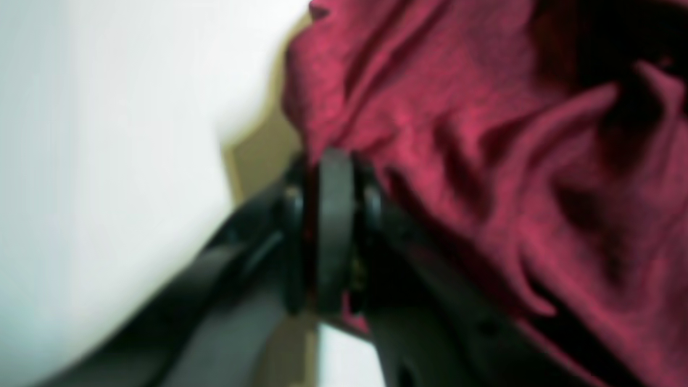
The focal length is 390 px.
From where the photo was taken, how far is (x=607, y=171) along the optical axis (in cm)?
12.9

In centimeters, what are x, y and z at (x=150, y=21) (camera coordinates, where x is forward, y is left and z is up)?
(13.1, 6.6, 5.9)

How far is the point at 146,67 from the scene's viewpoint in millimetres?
128

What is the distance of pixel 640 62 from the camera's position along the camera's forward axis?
132 millimetres

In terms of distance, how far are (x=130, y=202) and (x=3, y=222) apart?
1.58 inches

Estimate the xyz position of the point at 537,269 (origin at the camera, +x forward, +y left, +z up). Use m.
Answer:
(0.120, -0.057, -0.023)

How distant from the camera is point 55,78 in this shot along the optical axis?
0.411 feet

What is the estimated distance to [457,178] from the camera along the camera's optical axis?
0.124 meters

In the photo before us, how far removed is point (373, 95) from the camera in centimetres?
12.7

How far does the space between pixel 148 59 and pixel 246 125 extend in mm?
41

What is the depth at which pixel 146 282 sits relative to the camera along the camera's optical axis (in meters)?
0.115

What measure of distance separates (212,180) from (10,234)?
6.5cm

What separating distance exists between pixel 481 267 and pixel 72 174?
129 millimetres

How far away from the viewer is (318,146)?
0.117 m

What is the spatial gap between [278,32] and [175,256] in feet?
0.265

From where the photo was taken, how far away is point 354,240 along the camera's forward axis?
101 millimetres

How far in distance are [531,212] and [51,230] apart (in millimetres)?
149

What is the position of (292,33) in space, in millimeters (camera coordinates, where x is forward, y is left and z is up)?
(133, 18, 54)
